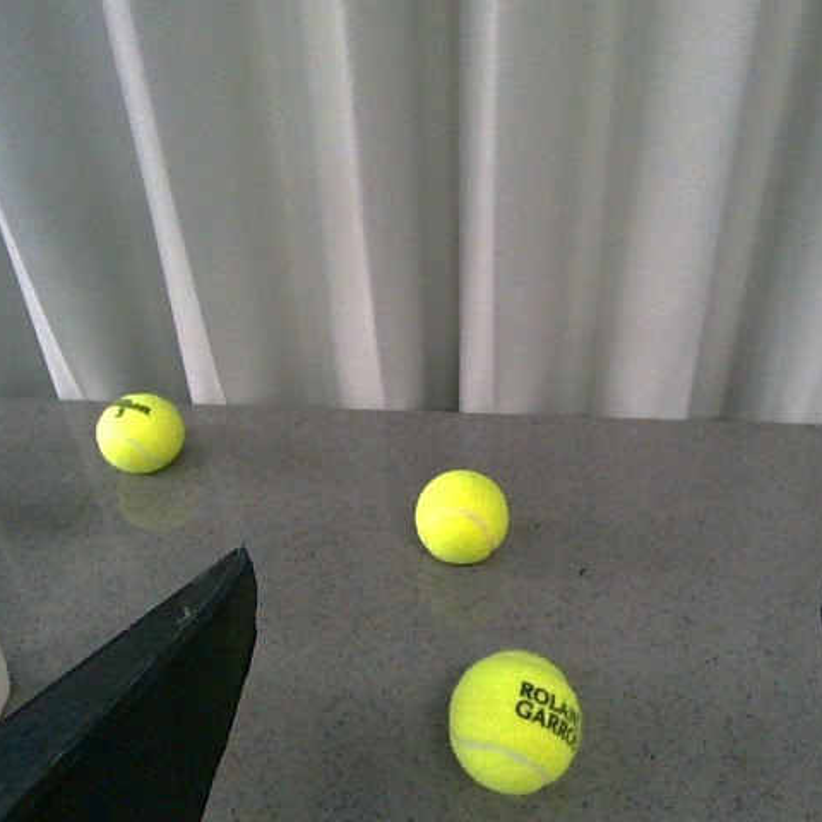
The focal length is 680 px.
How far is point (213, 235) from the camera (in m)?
0.622
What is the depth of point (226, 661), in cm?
9.0
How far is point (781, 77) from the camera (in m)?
0.560
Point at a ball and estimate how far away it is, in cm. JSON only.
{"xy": [516, 720], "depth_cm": 32.9}
